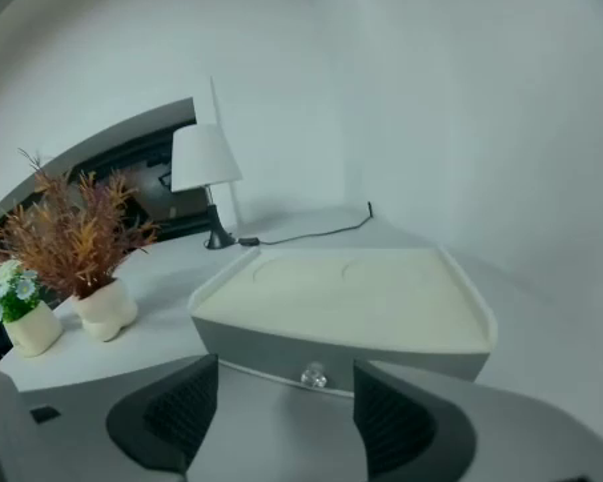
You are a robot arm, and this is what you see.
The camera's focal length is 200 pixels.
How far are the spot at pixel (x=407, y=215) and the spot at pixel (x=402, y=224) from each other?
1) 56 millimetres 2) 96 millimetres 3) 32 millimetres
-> 3) 32 millimetres
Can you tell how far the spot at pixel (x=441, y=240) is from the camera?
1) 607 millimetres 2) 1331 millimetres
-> 1) 607 millimetres
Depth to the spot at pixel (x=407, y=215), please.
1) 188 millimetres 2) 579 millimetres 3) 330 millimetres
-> 2) 579 millimetres
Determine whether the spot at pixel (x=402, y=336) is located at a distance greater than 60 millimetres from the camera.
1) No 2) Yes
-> 2) Yes
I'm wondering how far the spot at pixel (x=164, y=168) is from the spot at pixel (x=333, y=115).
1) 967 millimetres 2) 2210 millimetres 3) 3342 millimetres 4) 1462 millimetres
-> 1) 967 millimetres
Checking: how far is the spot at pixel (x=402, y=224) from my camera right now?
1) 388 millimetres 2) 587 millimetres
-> 2) 587 millimetres
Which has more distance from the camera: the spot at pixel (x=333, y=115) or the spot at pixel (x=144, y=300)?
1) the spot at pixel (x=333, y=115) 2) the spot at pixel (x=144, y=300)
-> 1) the spot at pixel (x=333, y=115)
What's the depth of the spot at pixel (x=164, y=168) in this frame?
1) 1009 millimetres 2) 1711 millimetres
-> 1) 1009 millimetres
